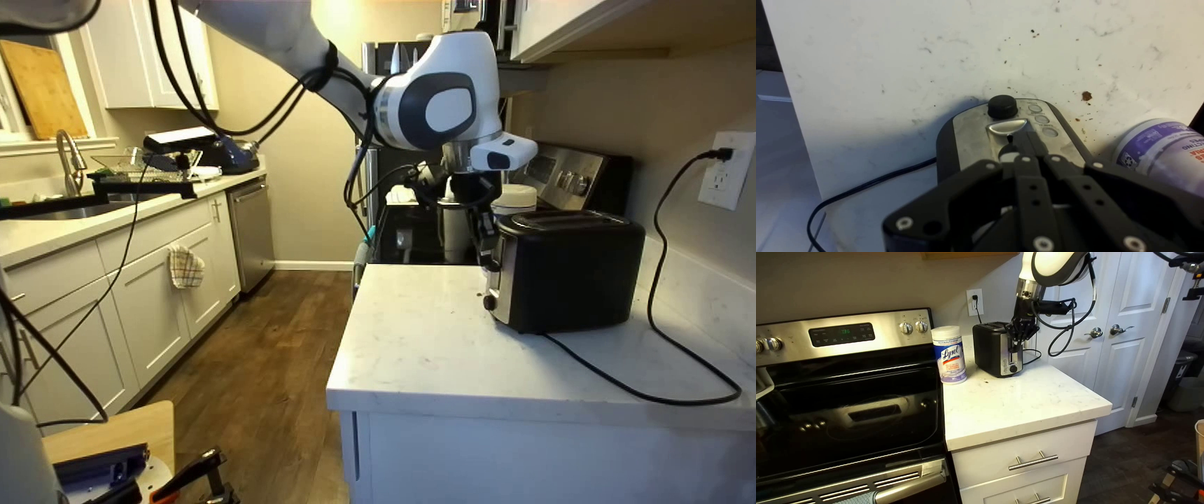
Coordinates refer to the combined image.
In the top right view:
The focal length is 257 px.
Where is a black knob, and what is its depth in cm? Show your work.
Location: (1002, 108)
Opposite edges: (988, 107), (1016, 107)
Span in pixels = 1016 - 988 = 28 px
Physical span: about 2.7 cm
Depth = focal length * physical span / span in pixels = 257 * 2.7 / 28 = 24.8 cm
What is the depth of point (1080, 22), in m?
0.26
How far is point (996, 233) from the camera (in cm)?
8.4
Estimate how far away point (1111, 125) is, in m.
0.33
